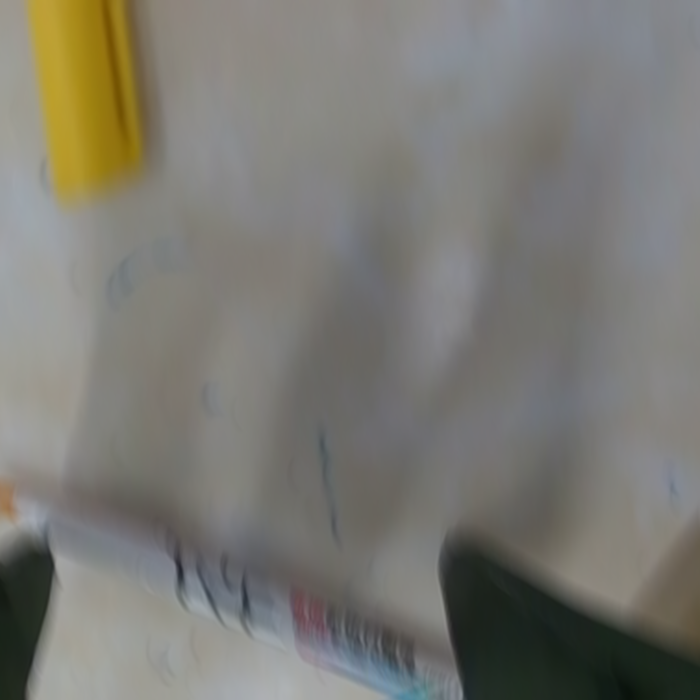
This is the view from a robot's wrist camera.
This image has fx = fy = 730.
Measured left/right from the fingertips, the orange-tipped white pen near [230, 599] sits 4 millimetres to the left.
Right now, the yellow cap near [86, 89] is 87 millimetres from the gripper tips.
